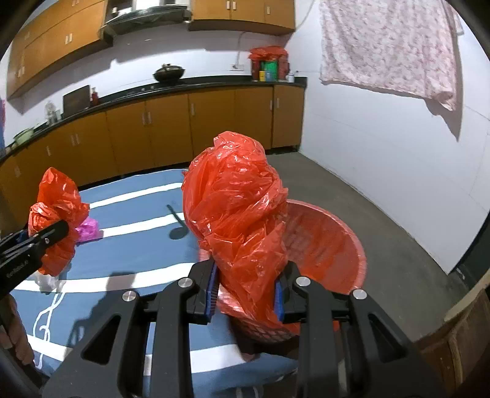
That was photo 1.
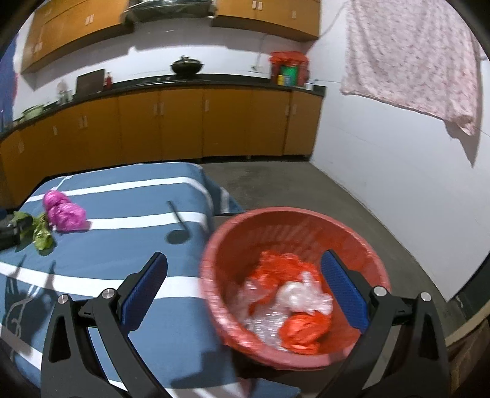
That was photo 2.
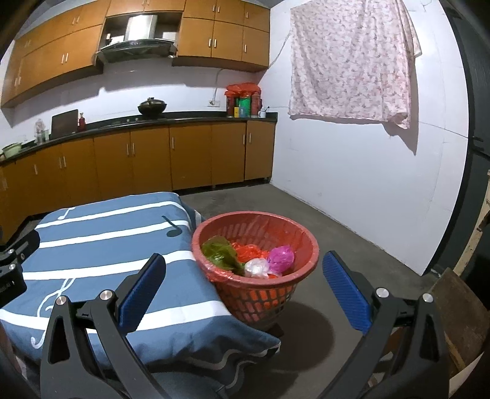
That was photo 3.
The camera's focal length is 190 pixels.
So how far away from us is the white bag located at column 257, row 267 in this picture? 17.5 in.
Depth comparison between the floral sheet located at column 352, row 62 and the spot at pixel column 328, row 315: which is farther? The floral sheet located at column 352, row 62.
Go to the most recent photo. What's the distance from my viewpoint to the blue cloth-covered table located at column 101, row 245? 12.9 in.
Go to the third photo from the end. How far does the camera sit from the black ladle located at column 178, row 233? 12.1 in.
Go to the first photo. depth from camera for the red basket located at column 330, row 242 14.0 in.
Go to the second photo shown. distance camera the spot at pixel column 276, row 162 74.6 in.
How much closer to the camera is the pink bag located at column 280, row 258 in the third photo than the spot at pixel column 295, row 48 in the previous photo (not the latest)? 50.7 in.
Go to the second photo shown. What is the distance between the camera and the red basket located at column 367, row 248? 10.4 in.
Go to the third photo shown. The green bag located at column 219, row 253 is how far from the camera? 14.6 in.
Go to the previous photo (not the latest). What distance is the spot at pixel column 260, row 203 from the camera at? 49.5 in.
